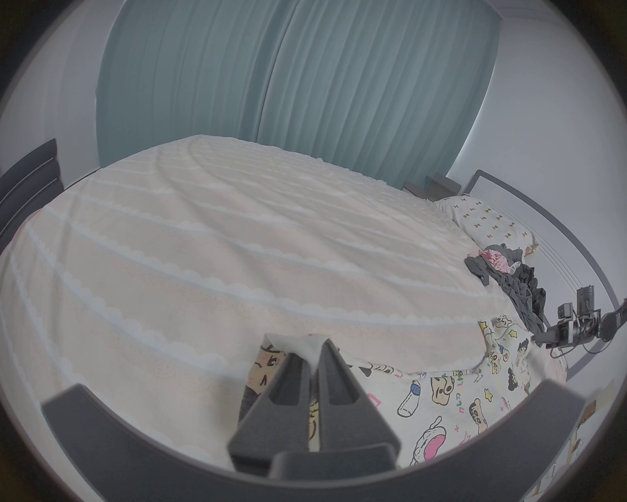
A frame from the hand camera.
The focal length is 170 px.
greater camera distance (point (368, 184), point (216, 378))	point (368, 184)
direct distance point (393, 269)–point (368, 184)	62.4 centimetres
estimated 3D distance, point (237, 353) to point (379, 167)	150.5 centimetres
